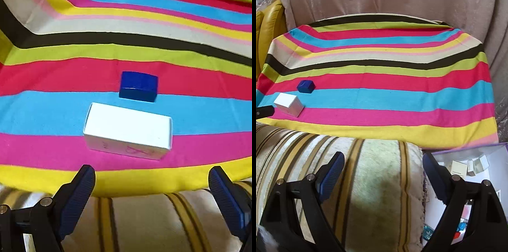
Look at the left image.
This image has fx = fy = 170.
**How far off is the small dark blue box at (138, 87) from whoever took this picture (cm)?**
21.0 centimeters

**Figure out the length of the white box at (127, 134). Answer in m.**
0.084 meters

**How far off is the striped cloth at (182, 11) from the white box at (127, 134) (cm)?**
44.7 centimeters

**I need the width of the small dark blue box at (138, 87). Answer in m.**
0.048 meters

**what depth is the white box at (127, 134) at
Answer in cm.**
15.7 centimeters

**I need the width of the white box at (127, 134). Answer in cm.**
4.9 centimeters

